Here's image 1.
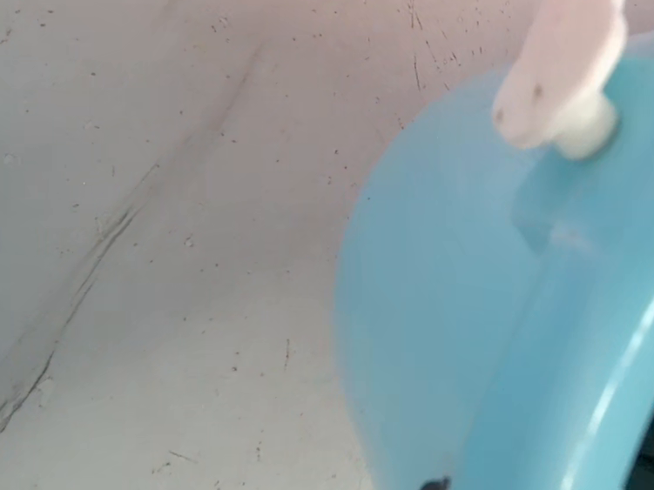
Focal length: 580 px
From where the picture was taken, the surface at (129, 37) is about 331 mm away.
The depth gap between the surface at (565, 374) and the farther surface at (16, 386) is 241 mm.
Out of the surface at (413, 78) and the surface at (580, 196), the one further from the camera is the surface at (413, 78).
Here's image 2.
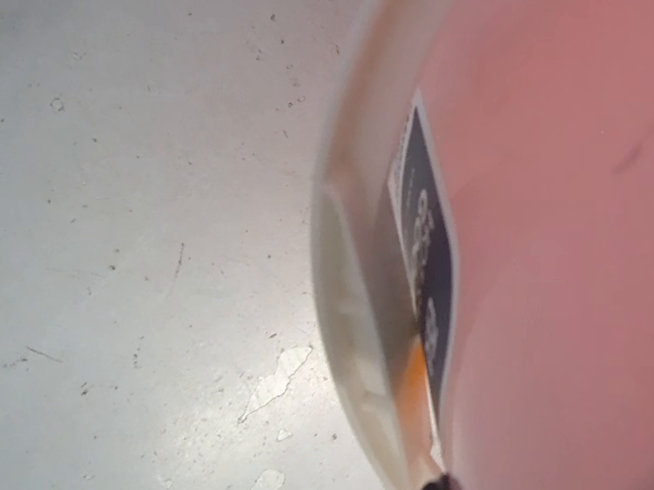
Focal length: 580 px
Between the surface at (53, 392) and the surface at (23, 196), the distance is 73 mm.
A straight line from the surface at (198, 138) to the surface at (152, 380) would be 95 mm long.
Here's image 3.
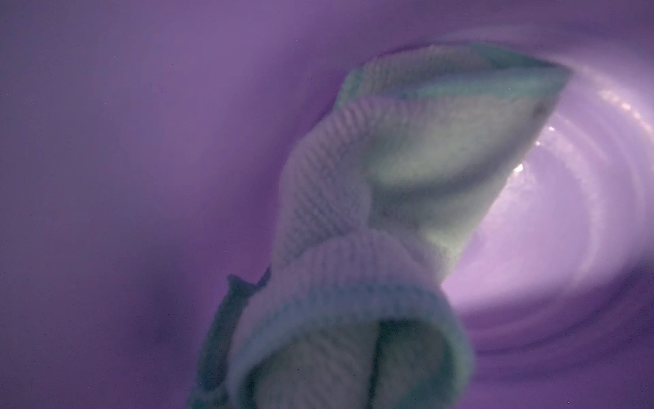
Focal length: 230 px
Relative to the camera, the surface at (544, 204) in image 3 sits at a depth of 82 mm.
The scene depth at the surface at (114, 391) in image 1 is 299 mm.
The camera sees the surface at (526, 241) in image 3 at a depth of 90 mm.
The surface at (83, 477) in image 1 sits 293 mm from the camera.
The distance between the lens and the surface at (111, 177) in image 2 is 255 mm.
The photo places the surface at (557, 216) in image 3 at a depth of 81 mm.
